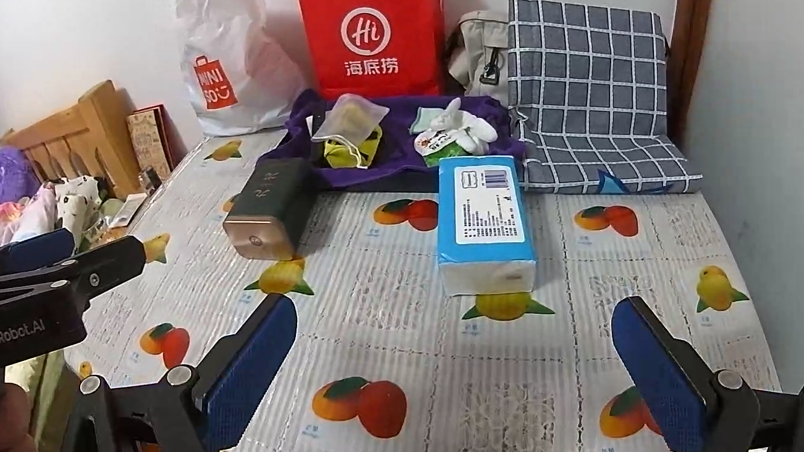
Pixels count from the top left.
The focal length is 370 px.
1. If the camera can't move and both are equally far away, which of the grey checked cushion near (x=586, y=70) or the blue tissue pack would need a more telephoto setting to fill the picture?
The blue tissue pack
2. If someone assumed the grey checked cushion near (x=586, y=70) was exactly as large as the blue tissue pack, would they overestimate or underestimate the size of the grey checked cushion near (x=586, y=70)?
Underestimate
